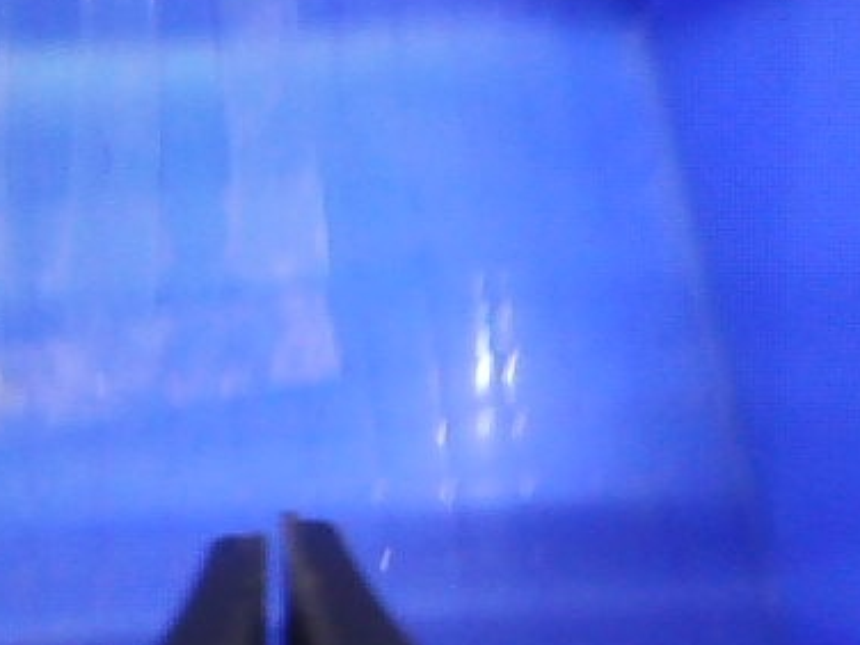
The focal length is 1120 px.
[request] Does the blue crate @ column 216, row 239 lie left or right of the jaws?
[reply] left
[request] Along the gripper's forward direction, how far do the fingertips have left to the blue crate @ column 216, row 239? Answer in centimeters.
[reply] 24.7 cm
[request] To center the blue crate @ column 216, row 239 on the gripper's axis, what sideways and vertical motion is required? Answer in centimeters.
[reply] left: 1.4 cm, down: 3.5 cm
